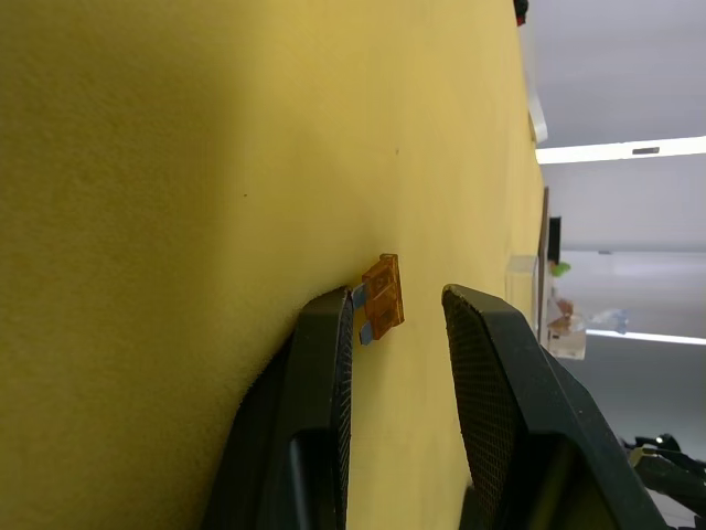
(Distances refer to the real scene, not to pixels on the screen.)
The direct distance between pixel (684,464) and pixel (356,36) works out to 294 millimeters.
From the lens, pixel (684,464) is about 249 millimeters away.
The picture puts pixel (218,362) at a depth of 67 millimeters.
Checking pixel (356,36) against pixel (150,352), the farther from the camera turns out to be pixel (356,36).
